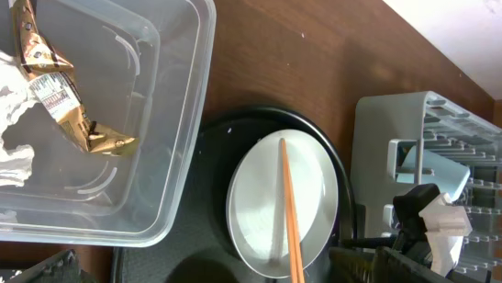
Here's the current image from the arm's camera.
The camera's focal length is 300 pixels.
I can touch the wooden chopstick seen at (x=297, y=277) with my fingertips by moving 3.5 inches right, 9.1 inches down and 8.0 inches forward.
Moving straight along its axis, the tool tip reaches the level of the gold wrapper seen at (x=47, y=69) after 6.0 inches.
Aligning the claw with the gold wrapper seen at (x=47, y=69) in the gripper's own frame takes 5.2 inches left and 1.4 inches up.
